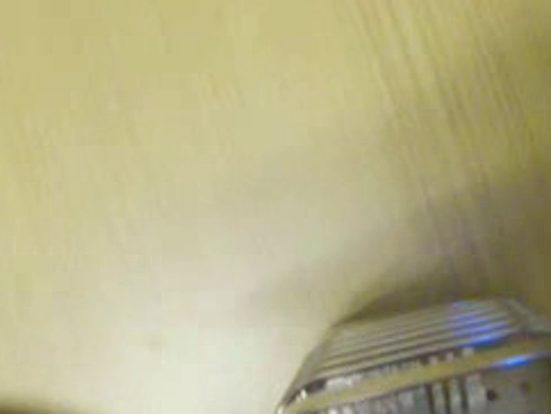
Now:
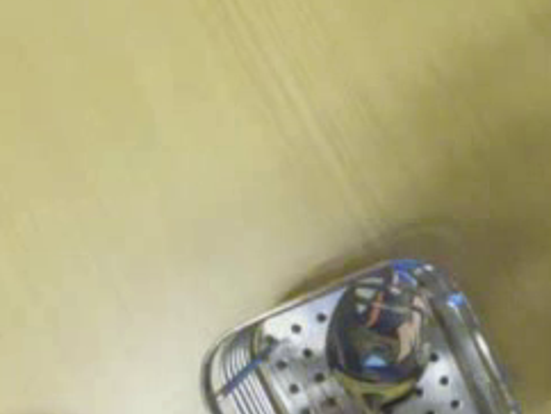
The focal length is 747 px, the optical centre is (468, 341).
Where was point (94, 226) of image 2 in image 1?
[131, 177]
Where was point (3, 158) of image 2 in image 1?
[35, 76]
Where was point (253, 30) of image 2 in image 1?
out of view
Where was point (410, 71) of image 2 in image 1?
out of view
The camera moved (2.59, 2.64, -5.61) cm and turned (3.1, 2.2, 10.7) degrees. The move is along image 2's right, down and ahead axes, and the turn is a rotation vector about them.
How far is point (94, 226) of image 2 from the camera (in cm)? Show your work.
Match in image 1: (131, 177)
Lens distortion: too large to triangulate
Depth by eye ≈ 27.3 cm
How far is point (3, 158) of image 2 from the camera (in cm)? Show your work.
Match in image 1: (35, 76)
Lens distortion: too large to triangulate
Depth by eye ≈ 26.0 cm
